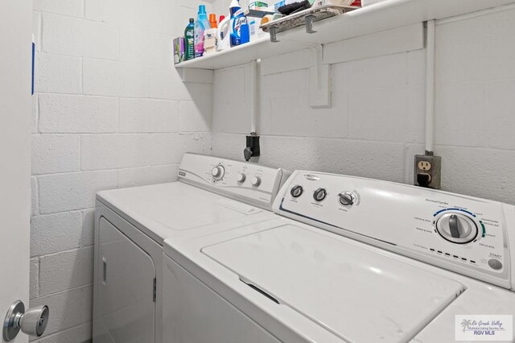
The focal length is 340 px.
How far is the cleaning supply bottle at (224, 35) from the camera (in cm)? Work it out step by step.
Opposite edges: (225, 17), (225, 49)
Real span ~ 15.7 cm
Span in the image = 49 - 17 = 32 px
Depth = focal length * real span / span in the image = 340 * 15.7 / 32 = 166.8 cm
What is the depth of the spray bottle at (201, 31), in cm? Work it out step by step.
Opposite edges: (203, 4), (200, 56)
Real span ~ 27.9 cm
Span in the image = sqrt((203 - 200)**2 + (56 - 4)**2) = 52 px
Depth = focal length * real span / span in the image = 340 * 27.9 / 52 = 182.4 cm
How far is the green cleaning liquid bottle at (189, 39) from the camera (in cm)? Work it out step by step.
Opposite edges: (189, 18), (189, 59)
Real span ~ 22.8 cm
Span in the image = 59 - 18 = 41 px
Depth = focal length * real span / span in the image = 340 * 22.8 / 41 = 189.1 cm
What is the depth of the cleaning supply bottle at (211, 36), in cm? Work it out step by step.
Opposite edges: (211, 13), (210, 53)
Real span ~ 20.6 cm
Span in the image = sqrt((211 - 210)**2 + (53 - 13)**2) = 40 px
Depth = focal length * real span / span in the image = 340 * 20.6 / 40 = 175.1 cm
